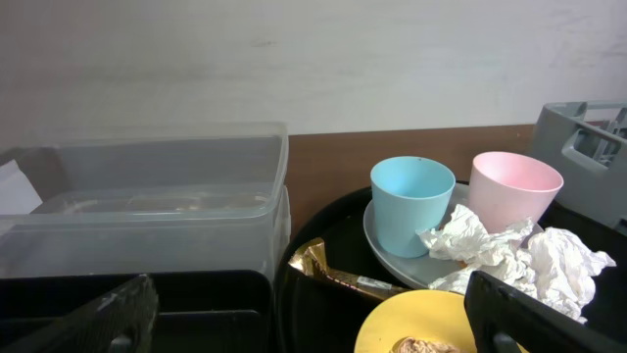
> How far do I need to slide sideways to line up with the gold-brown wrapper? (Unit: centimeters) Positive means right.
-0.6
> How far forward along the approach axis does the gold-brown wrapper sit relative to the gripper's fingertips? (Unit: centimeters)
16.7
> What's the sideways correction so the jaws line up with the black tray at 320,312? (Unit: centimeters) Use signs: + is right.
0.6
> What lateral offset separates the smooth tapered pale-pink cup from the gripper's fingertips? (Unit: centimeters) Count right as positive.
18.5
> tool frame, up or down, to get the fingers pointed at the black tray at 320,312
down
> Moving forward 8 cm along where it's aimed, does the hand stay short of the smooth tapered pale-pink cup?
Yes
